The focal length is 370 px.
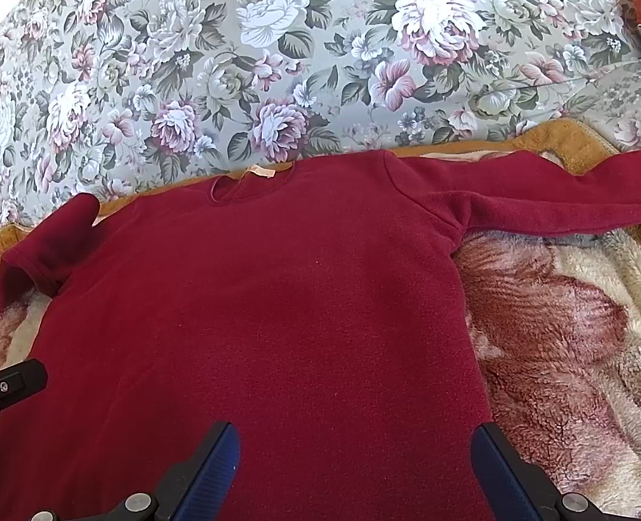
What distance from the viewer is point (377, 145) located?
1.503ft

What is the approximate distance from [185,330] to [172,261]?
0.093 m

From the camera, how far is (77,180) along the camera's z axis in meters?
0.526

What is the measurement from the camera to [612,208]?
0.203 metres

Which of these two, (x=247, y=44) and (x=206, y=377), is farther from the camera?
(x=247, y=44)

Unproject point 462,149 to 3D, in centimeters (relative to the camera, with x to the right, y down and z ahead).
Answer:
(16.4, -13.8, 40.3)

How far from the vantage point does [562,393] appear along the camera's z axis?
0.449ft

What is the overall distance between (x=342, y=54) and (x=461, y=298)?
0.378m

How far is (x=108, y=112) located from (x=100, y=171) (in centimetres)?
9.9

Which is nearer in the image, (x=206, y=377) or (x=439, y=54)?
(x=206, y=377)

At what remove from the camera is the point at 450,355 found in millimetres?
158

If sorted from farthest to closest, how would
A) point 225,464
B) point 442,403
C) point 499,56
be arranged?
1. point 499,56
2. point 442,403
3. point 225,464

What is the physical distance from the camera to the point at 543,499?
0.059 m

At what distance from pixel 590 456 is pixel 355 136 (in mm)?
431

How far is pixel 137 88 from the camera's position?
47.6 cm

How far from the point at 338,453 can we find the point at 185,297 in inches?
6.15

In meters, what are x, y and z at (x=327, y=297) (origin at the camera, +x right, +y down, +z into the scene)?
(0.004, 0.022, 0.215)

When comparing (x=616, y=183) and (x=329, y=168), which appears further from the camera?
(x=329, y=168)

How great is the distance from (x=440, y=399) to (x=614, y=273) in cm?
16.9

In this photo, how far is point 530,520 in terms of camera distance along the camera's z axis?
56 millimetres

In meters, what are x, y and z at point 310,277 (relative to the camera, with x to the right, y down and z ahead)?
(-0.006, 0.010, 0.233)

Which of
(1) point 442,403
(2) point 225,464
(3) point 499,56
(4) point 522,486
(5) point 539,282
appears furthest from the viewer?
(3) point 499,56

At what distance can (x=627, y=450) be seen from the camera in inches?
4.15
